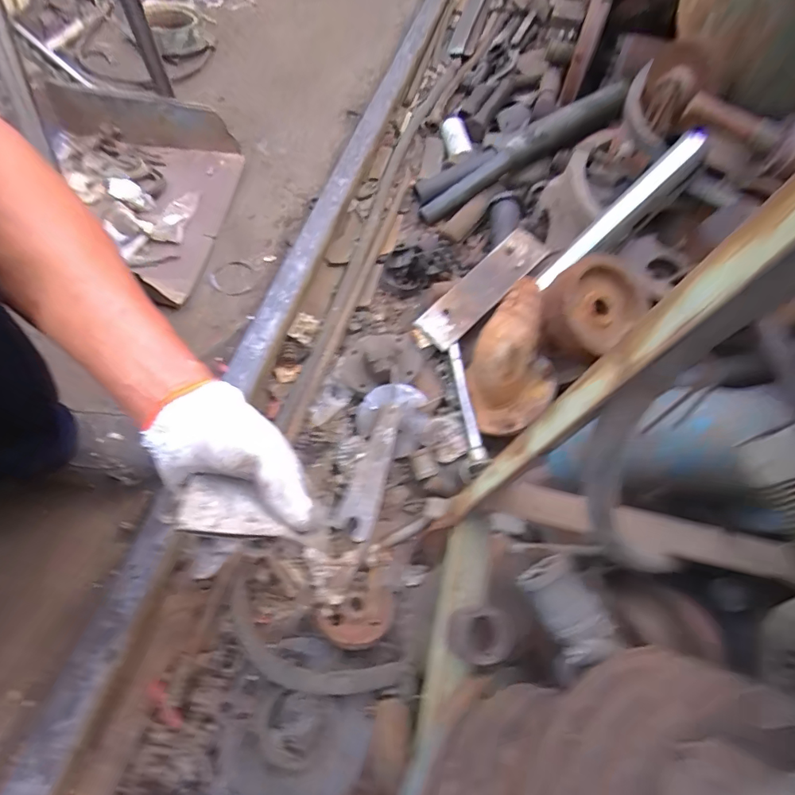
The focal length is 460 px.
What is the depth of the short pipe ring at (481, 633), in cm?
35.1
